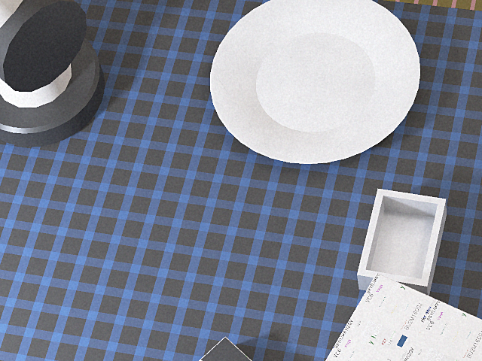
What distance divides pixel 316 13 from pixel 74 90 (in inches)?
10.77

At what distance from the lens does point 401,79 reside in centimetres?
164.2

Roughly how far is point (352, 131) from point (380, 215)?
0.355 feet

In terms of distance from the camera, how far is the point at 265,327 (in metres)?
1.531

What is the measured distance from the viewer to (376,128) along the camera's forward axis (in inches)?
63.55

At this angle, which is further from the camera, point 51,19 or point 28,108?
point 28,108

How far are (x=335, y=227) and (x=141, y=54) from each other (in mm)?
308

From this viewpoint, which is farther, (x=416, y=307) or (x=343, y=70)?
(x=343, y=70)

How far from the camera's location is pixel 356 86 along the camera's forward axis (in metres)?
1.656

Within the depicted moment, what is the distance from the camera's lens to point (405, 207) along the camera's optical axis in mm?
1562

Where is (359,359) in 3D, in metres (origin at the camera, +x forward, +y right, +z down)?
(1.432, 0.108, 0.162)

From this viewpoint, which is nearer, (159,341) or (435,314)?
(435,314)

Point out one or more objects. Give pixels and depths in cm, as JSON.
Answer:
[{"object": "plate", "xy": [315, 78], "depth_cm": 166.8}]

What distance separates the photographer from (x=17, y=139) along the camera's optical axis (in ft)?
5.448

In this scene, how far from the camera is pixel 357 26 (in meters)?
1.688

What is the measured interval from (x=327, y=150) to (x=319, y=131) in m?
0.032

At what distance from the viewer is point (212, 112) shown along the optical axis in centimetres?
166.7

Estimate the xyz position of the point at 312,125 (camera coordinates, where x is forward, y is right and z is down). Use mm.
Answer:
(1638, 75, -57)
